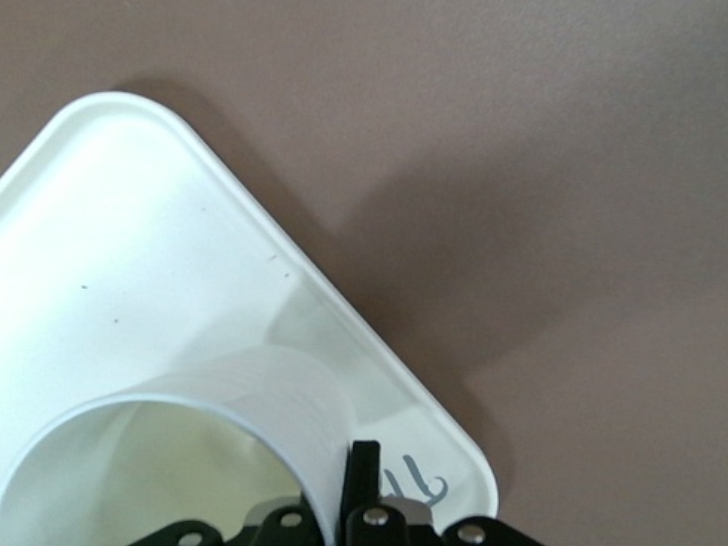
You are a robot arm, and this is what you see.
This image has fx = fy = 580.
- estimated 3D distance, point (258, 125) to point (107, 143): 2.2 inches
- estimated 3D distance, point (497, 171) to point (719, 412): 4.8 inches
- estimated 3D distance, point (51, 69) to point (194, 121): 2.2 inches
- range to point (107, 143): 8.3 inches
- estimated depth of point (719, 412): 8.1 inches
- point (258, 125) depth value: 8.0 inches
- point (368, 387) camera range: 8.7 inches
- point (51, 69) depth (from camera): 8.3 inches
